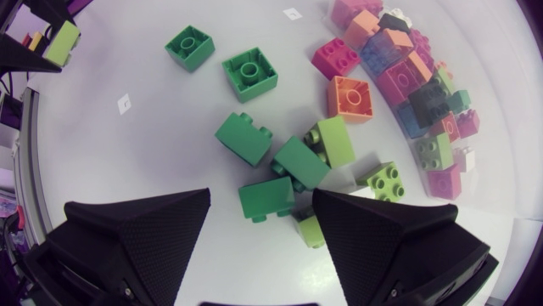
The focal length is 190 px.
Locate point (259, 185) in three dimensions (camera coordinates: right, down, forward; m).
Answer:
(-0.003, 0.025, 0.111)

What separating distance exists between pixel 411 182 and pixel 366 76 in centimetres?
11.2

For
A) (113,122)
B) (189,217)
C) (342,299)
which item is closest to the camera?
(189,217)

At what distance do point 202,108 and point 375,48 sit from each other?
156 millimetres

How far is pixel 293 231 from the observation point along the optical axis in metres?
0.14

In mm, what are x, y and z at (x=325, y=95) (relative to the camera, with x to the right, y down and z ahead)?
(53, -41, 157)

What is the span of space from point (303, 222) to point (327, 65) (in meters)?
0.12

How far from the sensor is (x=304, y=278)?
128mm

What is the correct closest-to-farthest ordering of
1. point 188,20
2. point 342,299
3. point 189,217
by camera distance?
point 189,217 → point 342,299 → point 188,20

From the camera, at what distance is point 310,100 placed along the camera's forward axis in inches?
6.11

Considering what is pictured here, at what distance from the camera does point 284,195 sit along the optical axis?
4.35 inches

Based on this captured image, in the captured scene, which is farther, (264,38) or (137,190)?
(264,38)

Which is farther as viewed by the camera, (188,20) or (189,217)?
(188,20)

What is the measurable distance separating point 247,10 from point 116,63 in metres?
0.16

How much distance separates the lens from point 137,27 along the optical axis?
0.565 feet

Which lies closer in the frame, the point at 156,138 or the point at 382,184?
the point at 382,184

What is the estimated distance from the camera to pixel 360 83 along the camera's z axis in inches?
5.37

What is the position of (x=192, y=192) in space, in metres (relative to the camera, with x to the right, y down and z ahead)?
(-0.035, 0.024, 0.088)

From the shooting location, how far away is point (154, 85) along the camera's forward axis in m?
0.16

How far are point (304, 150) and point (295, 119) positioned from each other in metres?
0.04

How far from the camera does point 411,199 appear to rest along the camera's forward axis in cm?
14.1

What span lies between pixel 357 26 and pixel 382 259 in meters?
0.17

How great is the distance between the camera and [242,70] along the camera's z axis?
136 mm
